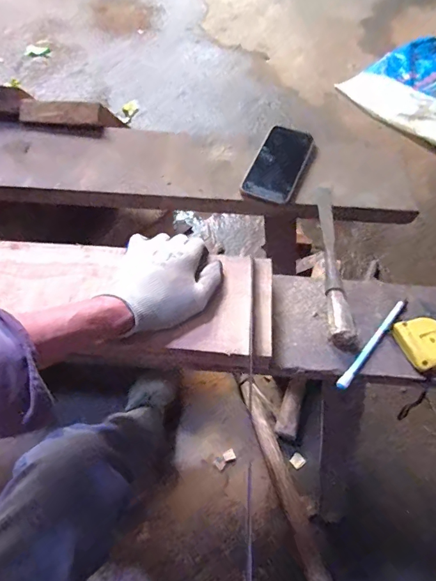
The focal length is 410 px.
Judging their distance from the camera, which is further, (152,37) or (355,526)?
(152,37)

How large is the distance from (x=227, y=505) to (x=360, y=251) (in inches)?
29.88

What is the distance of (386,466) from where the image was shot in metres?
0.808

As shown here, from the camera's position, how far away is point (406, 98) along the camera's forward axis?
4.752 ft

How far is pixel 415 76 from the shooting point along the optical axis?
1.545 m

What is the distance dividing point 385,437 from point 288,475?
214mm

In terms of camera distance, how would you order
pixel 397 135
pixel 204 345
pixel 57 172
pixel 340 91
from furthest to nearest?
pixel 340 91 → pixel 397 135 → pixel 57 172 → pixel 204 345

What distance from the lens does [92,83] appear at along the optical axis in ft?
5.452

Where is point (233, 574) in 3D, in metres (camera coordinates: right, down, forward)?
(0.028, 0.514, 0.741)

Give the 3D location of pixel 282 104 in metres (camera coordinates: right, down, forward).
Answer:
(0.250, -0.717, 1.582)

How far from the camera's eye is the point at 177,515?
79.8 cm

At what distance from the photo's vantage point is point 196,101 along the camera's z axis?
1613mm

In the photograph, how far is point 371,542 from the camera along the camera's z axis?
0.753 metres

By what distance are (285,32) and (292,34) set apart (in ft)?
0.111

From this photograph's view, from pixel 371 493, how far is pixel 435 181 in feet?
3.280

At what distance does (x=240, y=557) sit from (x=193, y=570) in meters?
0.088

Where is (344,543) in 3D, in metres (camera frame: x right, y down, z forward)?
(0.234, 0.466, 0.757)

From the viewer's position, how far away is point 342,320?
479mm

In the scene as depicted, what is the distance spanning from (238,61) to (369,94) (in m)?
0.593

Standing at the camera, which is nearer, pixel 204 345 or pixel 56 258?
pixel 204 345

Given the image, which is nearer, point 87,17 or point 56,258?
point 56,258

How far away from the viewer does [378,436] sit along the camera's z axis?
2.779 ft

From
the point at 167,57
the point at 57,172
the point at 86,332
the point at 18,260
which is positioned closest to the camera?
the point at 86,332
